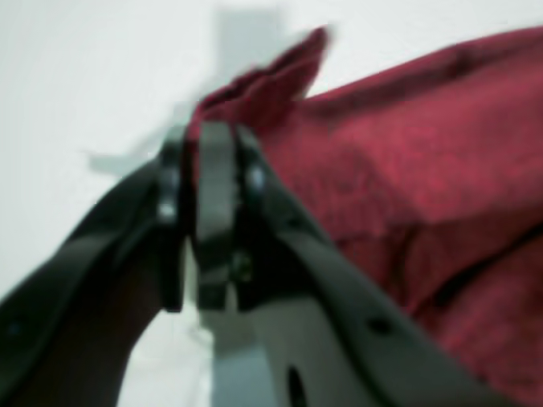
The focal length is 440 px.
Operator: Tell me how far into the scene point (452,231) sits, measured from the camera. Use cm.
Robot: Measured from the camera, point (452,231) is 20.7 centimeters away.
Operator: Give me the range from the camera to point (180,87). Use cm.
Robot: Point (180,87) lies at roughly 24.7 centimeters from the camera.
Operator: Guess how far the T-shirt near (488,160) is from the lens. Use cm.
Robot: Relative to the camera, the T-shirt near (488,160) sits at a depth of 19.0 centimeters.
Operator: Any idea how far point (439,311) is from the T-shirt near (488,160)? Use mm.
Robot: The distance of point (439,311) from the T-shirt near (488,160) is about 72 millimeters.
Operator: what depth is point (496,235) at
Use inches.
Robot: From the viewpoint of this photo, point (496,235) is 8.0 inches away.
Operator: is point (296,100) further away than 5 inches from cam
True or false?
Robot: true
